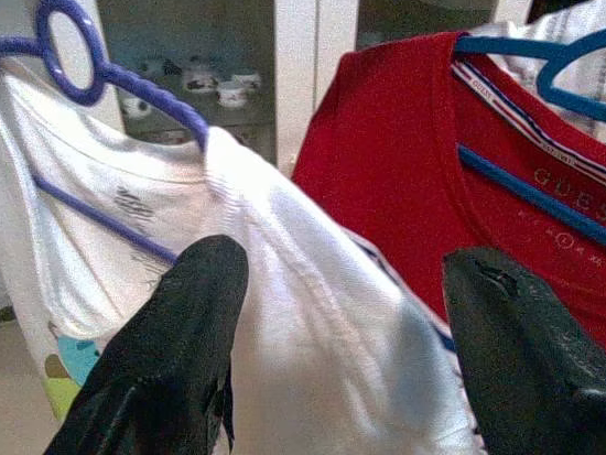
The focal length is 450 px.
Input: Say which is nearer to the lens: point column 523, row 250 or point column 374, row 371.
Output: point column 374, row 371
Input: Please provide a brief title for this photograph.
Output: Garments on Plastic Hangers
Input: How far does point column 233, row 152 lie from the point of view of this shot, in cm?
Output: 16.4
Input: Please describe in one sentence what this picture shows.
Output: A white garment and a red garment hang on blue plastic hangers in front of a glass-fronted cabinet, with two dark gripper fingers in the foreground.
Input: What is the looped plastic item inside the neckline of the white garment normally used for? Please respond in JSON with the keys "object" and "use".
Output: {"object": "clothes hanger", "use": "hanging garments for storage or drying"}
Input: Range to the white shirt at column 305, row 336, in cm?
Output: 16.0
